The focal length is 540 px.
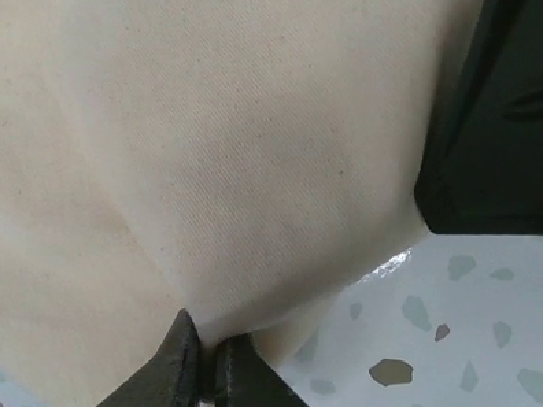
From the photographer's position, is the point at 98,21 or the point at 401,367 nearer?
the point at 98,21

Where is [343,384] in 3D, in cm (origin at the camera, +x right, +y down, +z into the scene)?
(3.3, 8.4, 24.6)

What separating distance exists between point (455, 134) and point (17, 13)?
0.128m

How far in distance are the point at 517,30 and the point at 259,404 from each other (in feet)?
0.233

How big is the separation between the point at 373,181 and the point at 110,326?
0.323ft

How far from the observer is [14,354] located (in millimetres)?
182

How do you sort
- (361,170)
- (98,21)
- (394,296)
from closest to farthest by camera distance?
(361,170) < (98,21) < (394,296)

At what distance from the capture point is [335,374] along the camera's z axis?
246 millimetres

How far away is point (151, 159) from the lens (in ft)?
0.421

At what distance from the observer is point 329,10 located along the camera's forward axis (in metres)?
0.118

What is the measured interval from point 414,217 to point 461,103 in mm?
27

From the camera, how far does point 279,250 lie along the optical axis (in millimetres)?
117

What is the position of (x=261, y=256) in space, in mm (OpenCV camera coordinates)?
(-2, 12, 118)

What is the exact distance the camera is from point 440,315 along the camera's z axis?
0.730ft

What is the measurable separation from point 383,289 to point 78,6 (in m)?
0.158

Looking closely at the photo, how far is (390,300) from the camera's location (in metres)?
0.227

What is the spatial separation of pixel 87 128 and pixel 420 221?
8.9 centimetres

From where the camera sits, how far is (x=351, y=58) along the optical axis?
11.6 centimetres

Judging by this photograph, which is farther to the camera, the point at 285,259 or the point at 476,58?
the point at 285,259

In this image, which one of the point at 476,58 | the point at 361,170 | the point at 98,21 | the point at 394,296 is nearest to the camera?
the point at 476,58

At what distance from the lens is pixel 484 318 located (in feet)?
0.713

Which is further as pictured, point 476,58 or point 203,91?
point 203,91

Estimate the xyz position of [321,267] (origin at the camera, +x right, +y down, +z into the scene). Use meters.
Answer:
(0.011, 0.014, 0.118)
